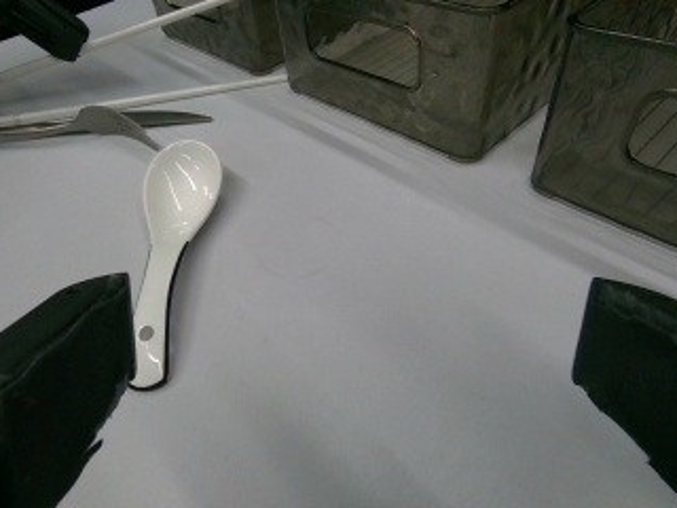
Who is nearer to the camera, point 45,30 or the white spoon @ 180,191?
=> The white spoon @ 180,191.
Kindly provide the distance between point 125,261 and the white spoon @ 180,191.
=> 4.4cm.
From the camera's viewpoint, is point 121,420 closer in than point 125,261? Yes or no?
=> Yes.
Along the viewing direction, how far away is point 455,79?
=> 21.6cm.
